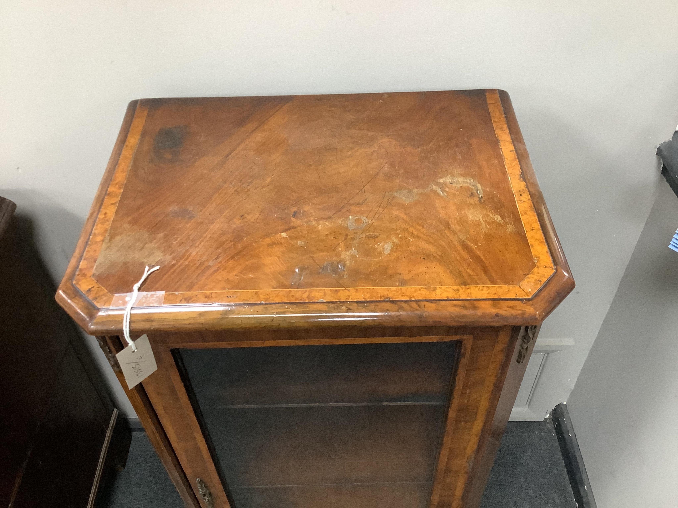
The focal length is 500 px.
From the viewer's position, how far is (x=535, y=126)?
851 millimetres

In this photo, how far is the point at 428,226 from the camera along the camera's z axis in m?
0.58

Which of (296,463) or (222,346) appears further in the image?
(296,463)

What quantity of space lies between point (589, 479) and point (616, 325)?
39 centimetres

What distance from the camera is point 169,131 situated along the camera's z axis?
0.72 meters

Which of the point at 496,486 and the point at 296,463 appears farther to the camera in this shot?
the point at 496,486

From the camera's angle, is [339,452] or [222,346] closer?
[222,346]

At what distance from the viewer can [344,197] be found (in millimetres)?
623

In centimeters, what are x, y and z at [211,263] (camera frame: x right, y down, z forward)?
(-14, 1, 55)

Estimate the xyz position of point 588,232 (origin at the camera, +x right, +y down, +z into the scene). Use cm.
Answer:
(48, -4, 97)

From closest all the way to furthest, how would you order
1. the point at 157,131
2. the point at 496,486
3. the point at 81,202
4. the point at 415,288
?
the point at 415,288 < the point at 157,131 < the point at 81,202 < the point at 496,486

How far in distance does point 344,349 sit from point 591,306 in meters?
0.72

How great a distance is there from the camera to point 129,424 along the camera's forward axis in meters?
1.35

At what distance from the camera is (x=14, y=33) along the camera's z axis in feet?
2.44

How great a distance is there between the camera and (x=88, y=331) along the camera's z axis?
0.50m

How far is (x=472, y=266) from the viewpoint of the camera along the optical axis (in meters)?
0.54

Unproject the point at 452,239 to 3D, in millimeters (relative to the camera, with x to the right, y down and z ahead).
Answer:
(128, -16, 565)

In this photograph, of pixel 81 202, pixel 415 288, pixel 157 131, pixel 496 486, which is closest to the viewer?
pixel 415 288

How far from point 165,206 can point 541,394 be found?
3.53ft

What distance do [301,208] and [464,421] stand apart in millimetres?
361

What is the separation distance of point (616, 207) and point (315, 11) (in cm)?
64

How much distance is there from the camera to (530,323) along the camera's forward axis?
508mm

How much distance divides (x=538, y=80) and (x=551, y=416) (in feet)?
3.05
